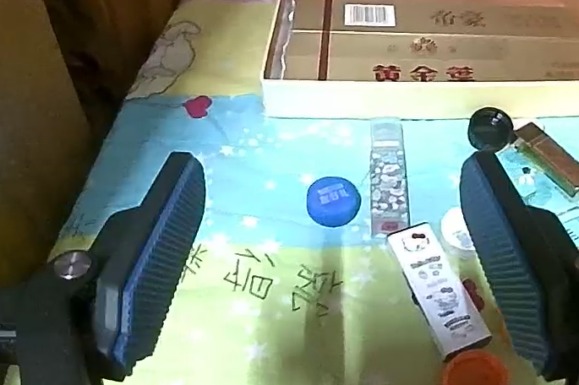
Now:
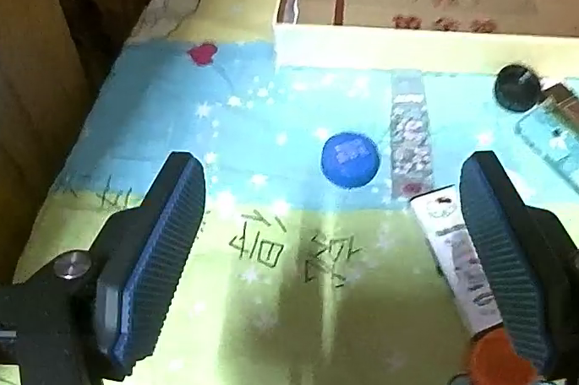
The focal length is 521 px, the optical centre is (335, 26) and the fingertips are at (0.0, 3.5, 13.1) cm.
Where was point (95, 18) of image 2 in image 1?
[97, 74]
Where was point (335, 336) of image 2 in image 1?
[320, 360]
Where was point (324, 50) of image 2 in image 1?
[308, 101]
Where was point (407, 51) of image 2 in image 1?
[386, 100]
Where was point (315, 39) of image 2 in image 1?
[300, 92]
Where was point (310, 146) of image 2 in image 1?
[296, 189]
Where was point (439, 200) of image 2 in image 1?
[413, 236]
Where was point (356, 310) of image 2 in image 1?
[338, 336]
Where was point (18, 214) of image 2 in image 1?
[28, 259]
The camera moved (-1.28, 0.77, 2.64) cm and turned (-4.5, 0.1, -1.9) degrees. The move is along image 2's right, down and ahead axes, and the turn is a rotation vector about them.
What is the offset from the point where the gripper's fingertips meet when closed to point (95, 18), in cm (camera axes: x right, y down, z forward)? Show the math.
In image 1: (97, 74)
Lens distortion: too large to triangulate
Depth by eye ~ 32.4 cm
Right of the camera ~ -16.1 cm
Down from the camera ~ -0.6 cm
Offset = (right, down, depth) - fingertips = (-16.1, -0.6, 32.4) - (0.0, 3.5, 13.1) = (-16.1, -4.1, 19.3) cm
Between the fingers? no
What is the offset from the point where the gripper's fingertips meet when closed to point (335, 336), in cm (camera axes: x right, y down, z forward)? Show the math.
In image 1: (320, 360)
Lens distortion: too large to triangulate
Depth by eye ~ 19.4 cm
Right of the camera ~ 0.0 cm
Down from the camera ~ 13.2 cm
Offset = (right, down, depth) - fingertips = (0.0, 13.2, 19.4) - (0.0, 3.5, 13.1) = (0.0, 9.7, 6.3) cm
Between the fingers? no
